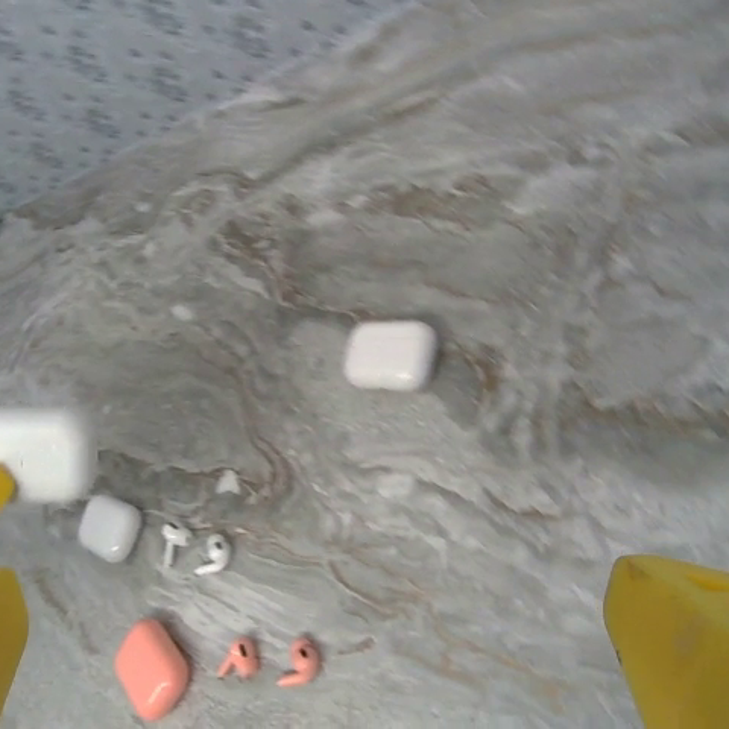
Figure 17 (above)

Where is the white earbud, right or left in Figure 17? left
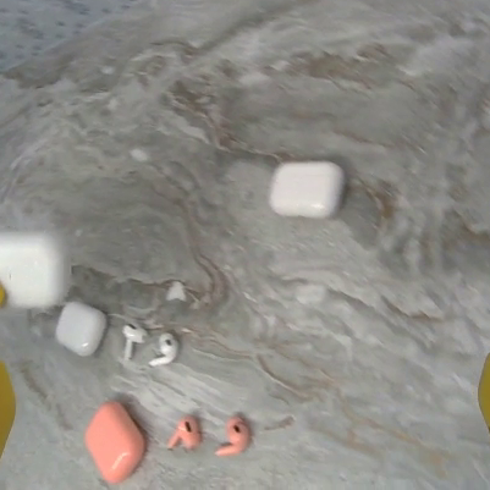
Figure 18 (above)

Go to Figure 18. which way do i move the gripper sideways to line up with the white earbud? left
